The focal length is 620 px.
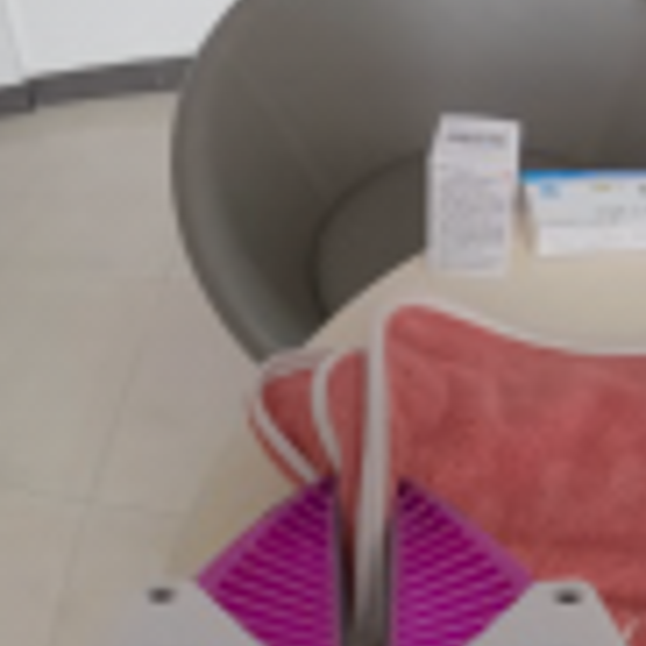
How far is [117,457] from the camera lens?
3.846ft

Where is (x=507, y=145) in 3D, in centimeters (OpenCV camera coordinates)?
(9.3, -8.9, 29.6)

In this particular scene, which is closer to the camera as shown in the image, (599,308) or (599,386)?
(599,386)

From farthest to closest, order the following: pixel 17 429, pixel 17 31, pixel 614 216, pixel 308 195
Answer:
pixel 17 31 → pixel 17 429 → pixel 308 195 → pixel 614 216

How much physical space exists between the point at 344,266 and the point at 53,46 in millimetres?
2046

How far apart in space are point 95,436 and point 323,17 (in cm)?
91.1

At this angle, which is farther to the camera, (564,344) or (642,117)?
(642,117)

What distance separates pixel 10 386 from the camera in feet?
4.343

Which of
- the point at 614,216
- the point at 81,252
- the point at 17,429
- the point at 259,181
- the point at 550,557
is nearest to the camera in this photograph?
the point at 550,557

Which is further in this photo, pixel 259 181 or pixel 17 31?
pixel 17 31

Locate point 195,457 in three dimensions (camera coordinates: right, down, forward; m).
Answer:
(-0.245, 0.261, 1.157)

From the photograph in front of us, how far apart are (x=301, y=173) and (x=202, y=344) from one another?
613 mm

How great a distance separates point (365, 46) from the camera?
0.856 metres

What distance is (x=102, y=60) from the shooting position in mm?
2216

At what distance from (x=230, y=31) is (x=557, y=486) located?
0.766 m

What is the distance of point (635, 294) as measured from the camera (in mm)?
310

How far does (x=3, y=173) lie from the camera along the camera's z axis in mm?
2016

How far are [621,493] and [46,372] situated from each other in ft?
4.474

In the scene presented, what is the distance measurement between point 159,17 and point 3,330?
4.356 ft

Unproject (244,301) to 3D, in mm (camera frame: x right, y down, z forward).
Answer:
(-91, -24, 716)

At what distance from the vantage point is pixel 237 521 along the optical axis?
0.254 meters

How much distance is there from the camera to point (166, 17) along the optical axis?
2.071 m

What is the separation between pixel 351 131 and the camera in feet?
2.918
